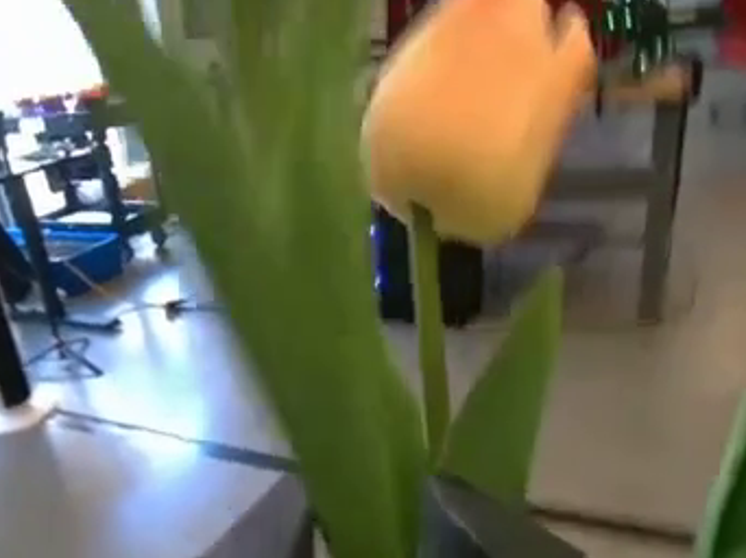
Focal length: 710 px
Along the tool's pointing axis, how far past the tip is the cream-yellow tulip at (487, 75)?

Around 3.3 centimeters forward.

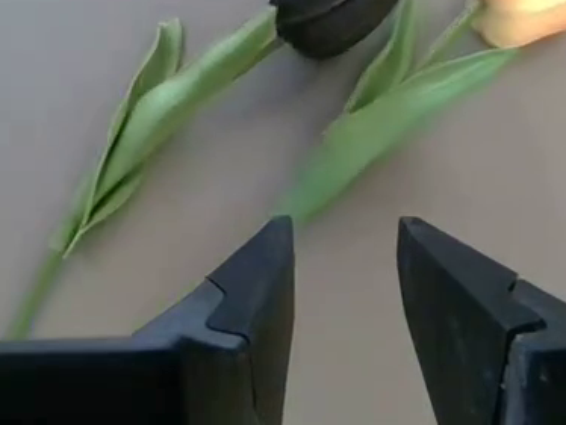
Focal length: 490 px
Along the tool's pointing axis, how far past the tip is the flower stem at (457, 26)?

Around 8.6 centimeters forward.

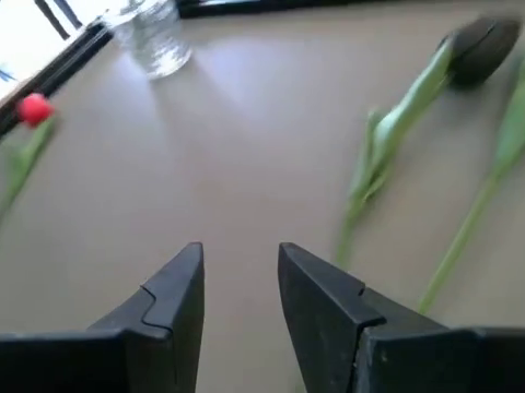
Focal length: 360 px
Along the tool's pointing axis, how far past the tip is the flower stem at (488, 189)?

Around 6.9 centimeters forward.

